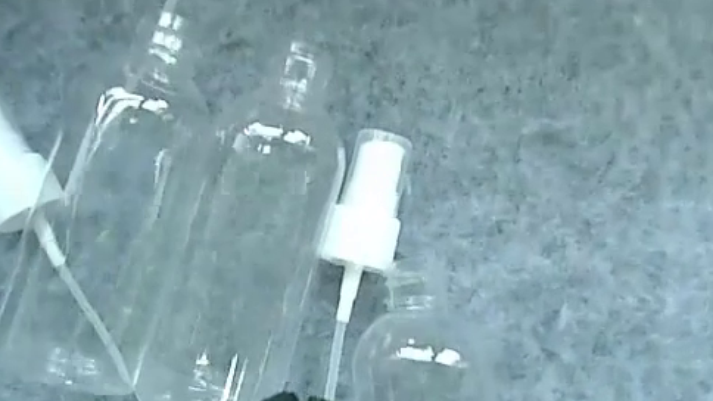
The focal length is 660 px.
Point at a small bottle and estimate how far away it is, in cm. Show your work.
Pixel: (83, 295)
Endpoints: (51, 383), (182, 19)
Span in pixels = √((182 − 51)² + (383 − 19)²) = 387 px
True span ≈ 12.8 cm
Depth = focal length × true span ÷ span in pixels = 660 × 12.8 ÷ 387 = 21.8 cm
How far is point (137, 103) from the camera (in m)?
0.221
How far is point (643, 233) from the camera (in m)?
0.214
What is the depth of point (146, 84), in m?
0.221
